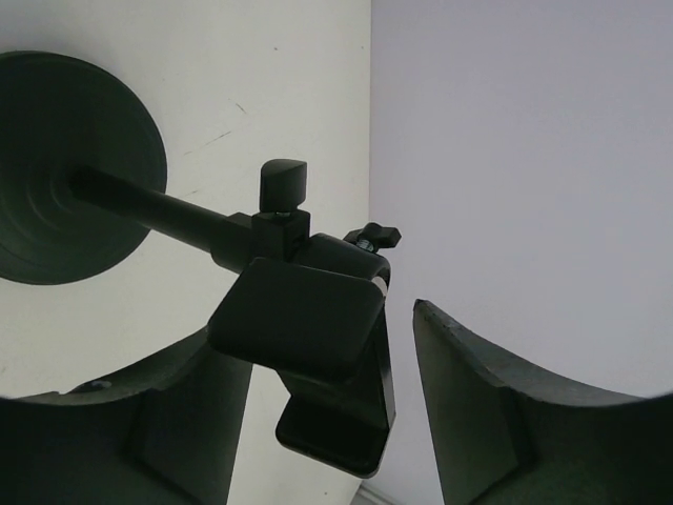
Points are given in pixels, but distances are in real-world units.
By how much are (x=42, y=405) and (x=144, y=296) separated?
260 millimetres

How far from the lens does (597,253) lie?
1.441 feet

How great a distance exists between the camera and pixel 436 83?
425mm

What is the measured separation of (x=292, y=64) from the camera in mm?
347

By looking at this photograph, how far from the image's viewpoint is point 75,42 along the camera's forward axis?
20.1 cm

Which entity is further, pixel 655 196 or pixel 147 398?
pixel 655 196

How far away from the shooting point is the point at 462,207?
491 mm

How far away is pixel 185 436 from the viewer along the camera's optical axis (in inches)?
3.16

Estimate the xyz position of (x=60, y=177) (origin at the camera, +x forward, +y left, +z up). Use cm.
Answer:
(20.4, 13.9, 4.1)

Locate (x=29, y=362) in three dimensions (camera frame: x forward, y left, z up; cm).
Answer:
(22.5, 17.1, -5.7)

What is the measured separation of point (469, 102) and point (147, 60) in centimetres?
30.9

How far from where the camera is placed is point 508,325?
0.555 m

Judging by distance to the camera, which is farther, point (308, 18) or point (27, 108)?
point (308, 18)

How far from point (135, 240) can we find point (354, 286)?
19.9 centimetres

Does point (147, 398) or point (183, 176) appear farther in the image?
point (183, 176)

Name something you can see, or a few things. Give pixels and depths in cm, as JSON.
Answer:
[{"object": "cradle", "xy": [300, 316], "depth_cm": 9.4}, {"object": "stand", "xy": [168, 211], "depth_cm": 17.4}]

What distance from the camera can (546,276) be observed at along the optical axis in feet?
1.590

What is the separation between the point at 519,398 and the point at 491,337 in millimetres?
557
